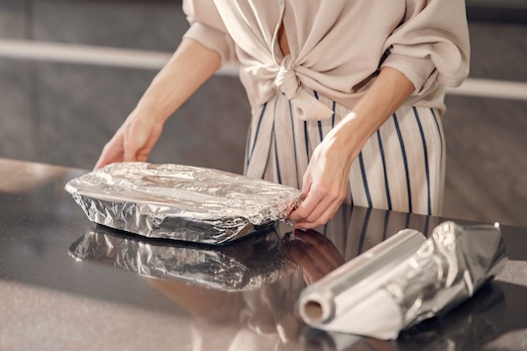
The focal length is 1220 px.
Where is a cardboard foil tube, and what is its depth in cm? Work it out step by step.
Pixel: (357, 278)
Edge pixels: (301, 316), (421, 233)
Span in the image = √((421 - 301)² + (316 - 233)²) = 146 px
True span ≈ 20.0 cm
Depth = focal length · true span / span in the image = 1220 · 20.0 / 146 = 167.1 cm
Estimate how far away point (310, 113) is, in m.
2.339
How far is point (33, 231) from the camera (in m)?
2.010
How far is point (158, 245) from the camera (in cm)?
195.5
